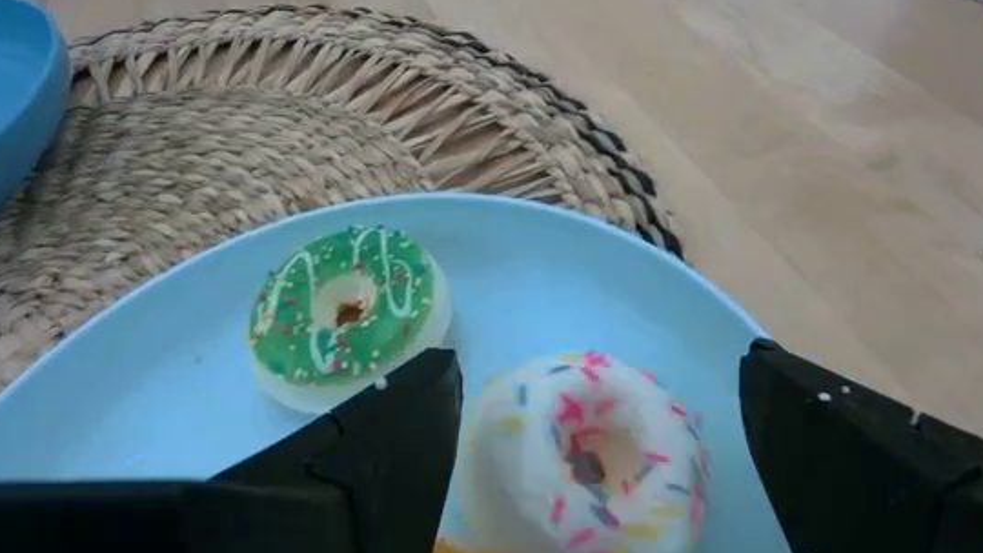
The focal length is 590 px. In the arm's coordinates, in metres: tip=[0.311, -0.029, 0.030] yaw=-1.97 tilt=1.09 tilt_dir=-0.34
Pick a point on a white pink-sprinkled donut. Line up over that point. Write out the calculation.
White pink-sprinkled donut: at (592, 450)
Going straight down, the gripper lands at: (605, 382)
Gap right in the image ≈ -0.003 m
Gap up in the image ≈ -0.013 m
Image right, in the arm's axes = (cos(yaw), sin(yaw)) = (cos(-1.97), sin(-1.97)) = (-0.389, -0.921)
Image up, in the arm's axes = (-sin(yaw), cos(yaw)) = (0.921, -0.389)
Move = gap right · image right + gap up · image up = -0.003 · (-0.389, -0.921) + (-0.013) · (0.921, -0.389) = (-0.011, 0.008) m
Goal = tip + move = (0.311, -0.029) + (-0.011, 0.008) = (0.300, -0.021) m
Distance to move = √((-0.011)² + 0.008²) = 0.014 m
Lined up already (within 0.02 m)? 0.014 < 0.02, so yes
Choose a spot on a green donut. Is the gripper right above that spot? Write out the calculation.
Green donut: at (346, 302)
Going straight down, the gripper lands at: (605, 382)
Gap right in the image ≈ -0.059 m
Gap up in the image ≈ 0.027 m
Image right, in the arm's axes = (cos(yaw), sin(yaw)) = (cos(-1.97), sin(-1.97)) = (-0.389, -0.921)
Image up, in the arm's axes = (-sin(yaw), cos(yaw)) = (0.921, -0.389)
Move = gap right · image right + gap up · image up = -0.059 · (-0.389, -0.921) + 0.027 · (0.921, -0.389) = (0.048, 0.044) m
Goal = tip + move = (0.311, -0.029) + (0.048, 0.044) = (0.359, 0.015) m
Distance to move = √(0.048² + 0.044²) = 0.065 m
Lined up (within 0.02 m)? 0.065 ≥ 0.02, so no
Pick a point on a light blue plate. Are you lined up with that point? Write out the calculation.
Light blue plate: at (159, 413)
Going straight down, the gripper lands at: (605, 382)
Gap right in the image ≈ -0.107 m
Gap up in the image ≈ 0.007 m, ignoring height (the point only appears below the landing spot because of the viewpoint)
Image right, in the arm's axes = (cos(yaw), sin(yaw)) = (cos(-1.97), sin(-1.97)) = (-0.389, -0.921)
Image up, in the arm's axes = (-sin(yaw), cos(yaw)) = (0.921, -0.389)
Move = gap right · image right + gap up · image up = -0.107 · (-0.389, -0.921) + 0.007 · (0.921, -0.389) = (0.048, 0.096) m
Goal = tip + move = (0.311, -0.029) + (0.048, 0.096) = (0.359, 0.067) m
Distance to move = √(0.048² + 0.096²) = 0.107 m
Lined up (within 0.02 m)? 0.107 ≥ 0.02, so no
